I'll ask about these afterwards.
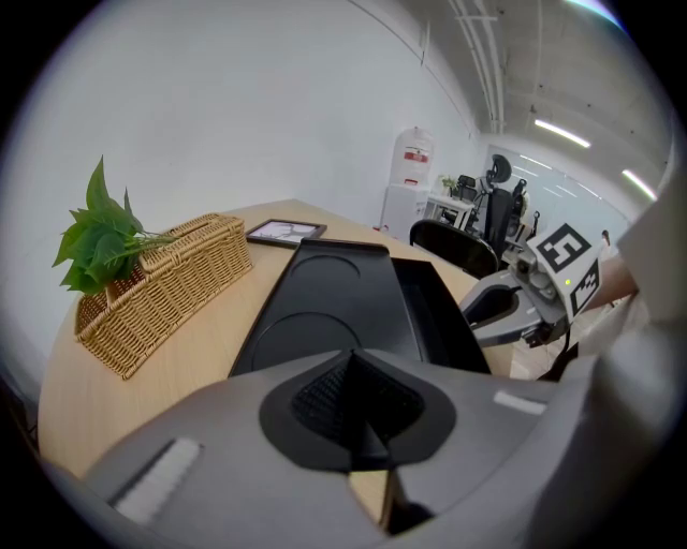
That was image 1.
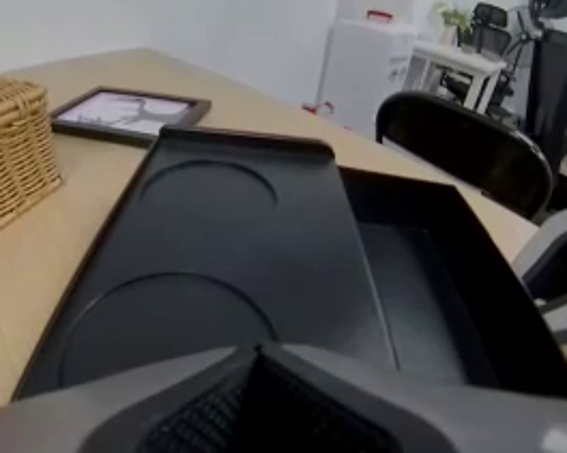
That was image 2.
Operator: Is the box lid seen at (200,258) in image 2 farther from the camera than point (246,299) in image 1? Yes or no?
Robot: No
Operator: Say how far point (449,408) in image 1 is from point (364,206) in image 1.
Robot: 50.5 inches
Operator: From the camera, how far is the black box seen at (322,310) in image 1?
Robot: 5.8 inches
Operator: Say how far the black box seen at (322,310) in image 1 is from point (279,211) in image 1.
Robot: 23.5 inches
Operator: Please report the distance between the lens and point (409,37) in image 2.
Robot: 46.8 inches
